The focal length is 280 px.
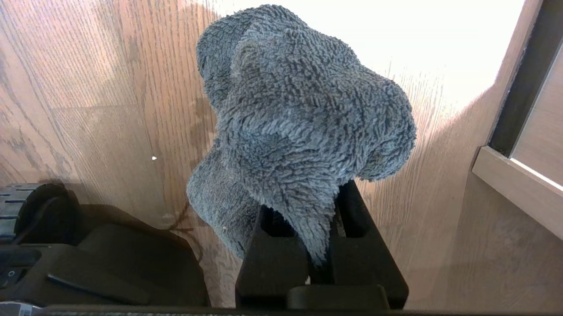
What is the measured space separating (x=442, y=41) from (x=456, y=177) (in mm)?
273

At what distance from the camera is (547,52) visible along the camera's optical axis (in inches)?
16.31

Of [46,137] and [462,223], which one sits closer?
[46,137]

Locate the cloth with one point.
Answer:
(299, 127)

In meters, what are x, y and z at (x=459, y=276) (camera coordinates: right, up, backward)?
(0.470, -0.317, -0.724)

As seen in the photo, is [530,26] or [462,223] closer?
[530,26]

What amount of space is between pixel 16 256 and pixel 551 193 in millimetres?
700

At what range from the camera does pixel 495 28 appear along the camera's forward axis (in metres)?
0.434

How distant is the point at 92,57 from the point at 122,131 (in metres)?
0.113

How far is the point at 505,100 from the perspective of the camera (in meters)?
0.488

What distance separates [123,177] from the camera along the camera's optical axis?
0.486 meters

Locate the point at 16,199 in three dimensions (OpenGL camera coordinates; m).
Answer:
(-0.363, -0.062, -0.388)

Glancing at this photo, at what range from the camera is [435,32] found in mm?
440

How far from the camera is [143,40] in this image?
394 mm

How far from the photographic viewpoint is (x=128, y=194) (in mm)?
502

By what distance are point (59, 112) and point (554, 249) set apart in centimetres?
112.0

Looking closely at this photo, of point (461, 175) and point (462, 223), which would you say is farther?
point (462, 223)

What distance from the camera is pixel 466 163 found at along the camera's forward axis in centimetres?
55.0
